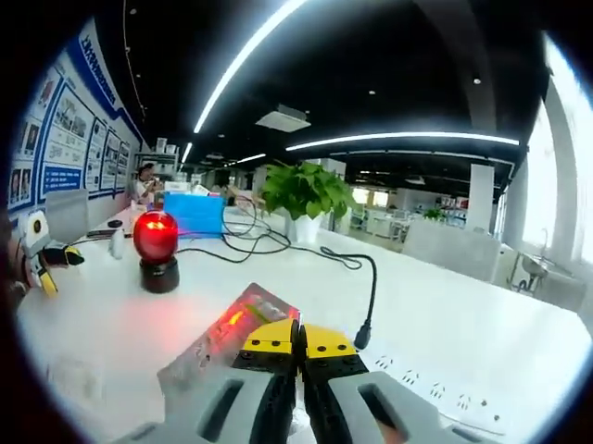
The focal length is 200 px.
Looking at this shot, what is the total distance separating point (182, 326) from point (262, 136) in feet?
17.888

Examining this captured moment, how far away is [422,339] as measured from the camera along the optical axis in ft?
0.754

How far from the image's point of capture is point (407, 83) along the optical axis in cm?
185.6

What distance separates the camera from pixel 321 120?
3635 mm

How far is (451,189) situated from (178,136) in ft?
27.061

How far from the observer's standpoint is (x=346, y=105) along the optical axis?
288.8 centimetres

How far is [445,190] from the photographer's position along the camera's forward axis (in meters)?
4.349

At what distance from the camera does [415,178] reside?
4670 mm

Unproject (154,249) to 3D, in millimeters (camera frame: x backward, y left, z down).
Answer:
(-243, 247, 34)

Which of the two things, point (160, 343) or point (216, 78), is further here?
point (216, 78)

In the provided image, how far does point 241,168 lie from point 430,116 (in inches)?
204.67

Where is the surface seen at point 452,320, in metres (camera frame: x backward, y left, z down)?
(-0.273, -0.280, 0.179)

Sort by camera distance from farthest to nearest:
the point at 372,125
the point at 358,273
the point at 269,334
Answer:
the point at 372,125 > the point at 358,273 > the point at 269,334

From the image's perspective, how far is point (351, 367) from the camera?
63mm

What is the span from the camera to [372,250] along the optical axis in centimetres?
80.1

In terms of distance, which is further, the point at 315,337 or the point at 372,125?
the point at 372,125

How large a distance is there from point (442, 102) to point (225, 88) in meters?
3.379
